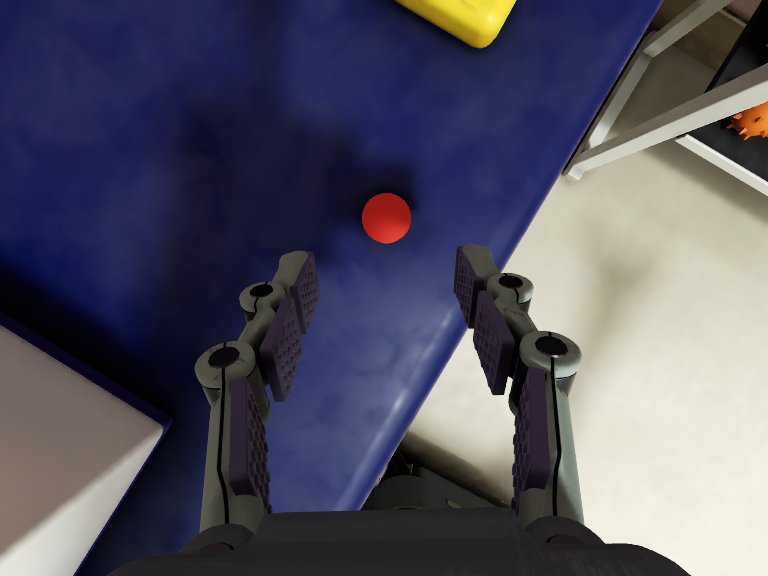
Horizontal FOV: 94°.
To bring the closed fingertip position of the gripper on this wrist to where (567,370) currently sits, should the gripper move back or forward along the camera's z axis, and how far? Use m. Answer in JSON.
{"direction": "back", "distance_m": 0.053}

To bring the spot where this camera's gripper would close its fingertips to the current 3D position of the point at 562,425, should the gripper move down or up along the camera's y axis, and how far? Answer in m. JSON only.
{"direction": "down", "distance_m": 0.029}

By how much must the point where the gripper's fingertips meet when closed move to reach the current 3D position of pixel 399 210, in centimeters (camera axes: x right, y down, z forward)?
(0.8, -4.7, 6.9)

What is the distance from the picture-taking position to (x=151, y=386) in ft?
0.825

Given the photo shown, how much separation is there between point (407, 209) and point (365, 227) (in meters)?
0.027

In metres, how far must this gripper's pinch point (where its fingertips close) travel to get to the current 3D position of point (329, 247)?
0.109

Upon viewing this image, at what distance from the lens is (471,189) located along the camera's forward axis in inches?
9.14

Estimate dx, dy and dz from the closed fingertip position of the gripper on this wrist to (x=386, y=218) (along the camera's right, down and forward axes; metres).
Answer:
(0.001, -0.042, 0.070)

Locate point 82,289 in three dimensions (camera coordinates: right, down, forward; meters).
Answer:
(-0.206, 0.001, 0.244)

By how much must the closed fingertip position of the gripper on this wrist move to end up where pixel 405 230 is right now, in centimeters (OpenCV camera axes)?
(1.2, -3.5, 7.0)

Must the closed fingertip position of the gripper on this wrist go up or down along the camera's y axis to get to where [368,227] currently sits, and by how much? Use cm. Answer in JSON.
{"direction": "up", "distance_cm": 3.7}

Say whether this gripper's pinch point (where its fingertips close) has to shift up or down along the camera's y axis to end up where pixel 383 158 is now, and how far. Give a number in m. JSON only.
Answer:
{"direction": "up", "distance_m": 0.085}

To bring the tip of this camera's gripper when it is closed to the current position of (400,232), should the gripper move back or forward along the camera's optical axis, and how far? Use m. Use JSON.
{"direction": "forward", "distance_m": 0.070}

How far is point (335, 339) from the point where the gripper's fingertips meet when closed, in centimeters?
11.6

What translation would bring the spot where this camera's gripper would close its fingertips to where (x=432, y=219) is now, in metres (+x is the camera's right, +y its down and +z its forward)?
(0.031, -0.046, 0.095)

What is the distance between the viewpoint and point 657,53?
75.1cm

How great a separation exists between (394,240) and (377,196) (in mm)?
27

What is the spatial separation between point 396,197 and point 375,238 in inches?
1.05

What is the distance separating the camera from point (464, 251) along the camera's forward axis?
5.55 inches

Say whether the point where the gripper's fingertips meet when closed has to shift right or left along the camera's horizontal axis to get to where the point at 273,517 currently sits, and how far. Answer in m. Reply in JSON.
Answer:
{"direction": "left", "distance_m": 0.017}
